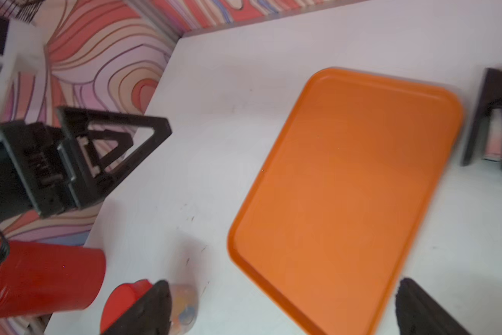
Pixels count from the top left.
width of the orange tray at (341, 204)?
Something like 23 centimeters.

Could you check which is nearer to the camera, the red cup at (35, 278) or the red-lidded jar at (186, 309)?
The red-lidded jar is closer.

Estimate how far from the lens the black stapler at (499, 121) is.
It's 26 centimeters away.

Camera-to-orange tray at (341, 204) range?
Estimated at 33 centimeters.

